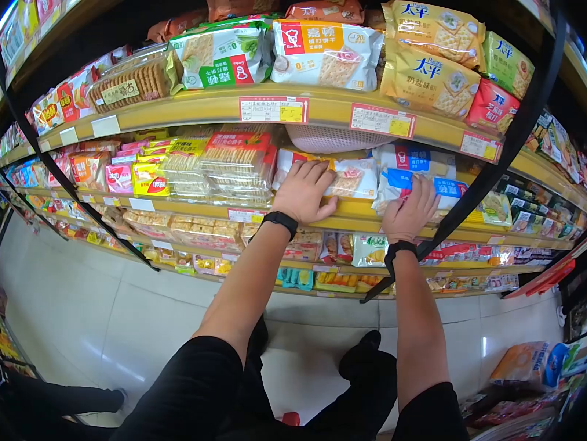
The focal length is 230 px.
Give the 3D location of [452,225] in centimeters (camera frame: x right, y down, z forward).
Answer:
(37.2, 1.3, 43.1)

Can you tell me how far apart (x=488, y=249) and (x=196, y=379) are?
988mm

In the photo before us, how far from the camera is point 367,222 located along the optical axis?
1.598 ft

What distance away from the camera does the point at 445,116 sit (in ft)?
0.814

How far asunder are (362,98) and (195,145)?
36.8 cm

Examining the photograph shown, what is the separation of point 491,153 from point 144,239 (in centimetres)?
108.4

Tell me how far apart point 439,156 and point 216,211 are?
57.4cm

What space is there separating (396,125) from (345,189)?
20.3 centimetres

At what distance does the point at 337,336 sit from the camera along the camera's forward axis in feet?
3.272

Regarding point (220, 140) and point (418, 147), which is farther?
point (418, 147)

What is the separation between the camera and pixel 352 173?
46.6 cm

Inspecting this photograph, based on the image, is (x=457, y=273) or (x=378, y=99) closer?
(x=378, y=99)

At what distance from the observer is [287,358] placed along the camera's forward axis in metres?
0.911

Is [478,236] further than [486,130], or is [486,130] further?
[478,236]

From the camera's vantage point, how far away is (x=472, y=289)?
0.883 metres

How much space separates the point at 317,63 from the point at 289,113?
82mm

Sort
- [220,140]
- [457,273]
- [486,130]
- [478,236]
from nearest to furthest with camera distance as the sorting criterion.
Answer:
1. [486,130]
2. [220,140]
3. [478,236]
4. [457,273]

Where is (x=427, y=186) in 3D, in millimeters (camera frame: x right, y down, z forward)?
(279, -68, 404)

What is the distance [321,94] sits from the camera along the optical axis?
268 millimetres

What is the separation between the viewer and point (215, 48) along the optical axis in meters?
0.219

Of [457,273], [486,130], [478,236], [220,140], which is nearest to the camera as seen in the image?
[486,130]

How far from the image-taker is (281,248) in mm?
385

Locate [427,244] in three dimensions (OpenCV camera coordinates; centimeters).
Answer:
(35.4, 6.4, 51.9)
